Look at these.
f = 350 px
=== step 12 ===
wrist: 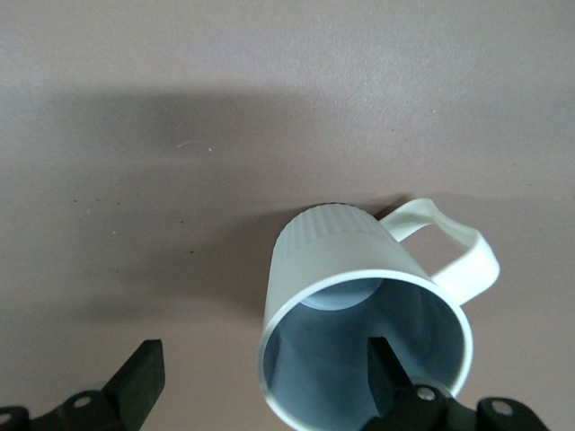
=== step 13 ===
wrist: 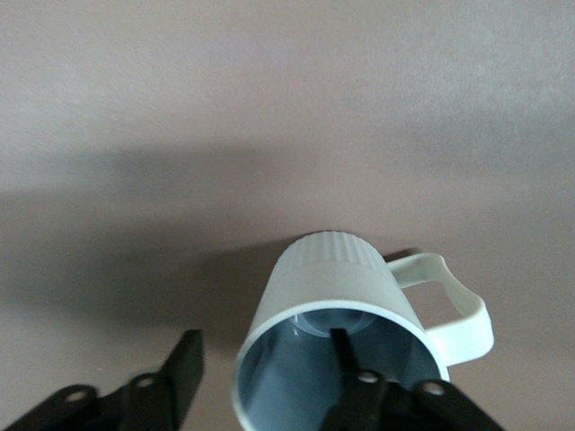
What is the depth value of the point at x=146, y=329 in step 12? Around 24.1 cm
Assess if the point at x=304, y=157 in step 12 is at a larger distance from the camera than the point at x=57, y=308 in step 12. No
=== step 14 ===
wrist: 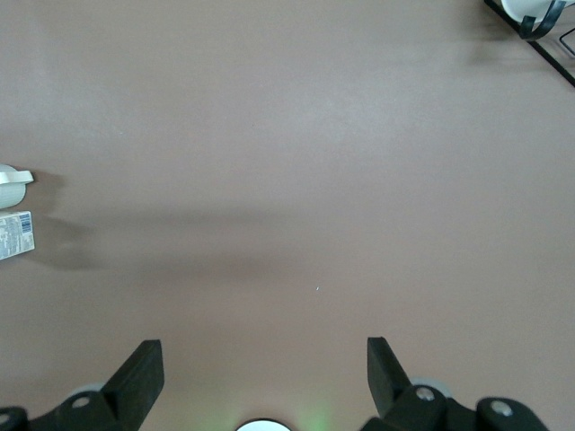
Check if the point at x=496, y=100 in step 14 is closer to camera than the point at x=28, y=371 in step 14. Yes
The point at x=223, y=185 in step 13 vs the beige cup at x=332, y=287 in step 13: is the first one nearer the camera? No
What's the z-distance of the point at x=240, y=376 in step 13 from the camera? Around 13.9 cm
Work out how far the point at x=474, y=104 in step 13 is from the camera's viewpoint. Around 19.4 cm
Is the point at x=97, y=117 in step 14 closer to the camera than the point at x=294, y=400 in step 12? No
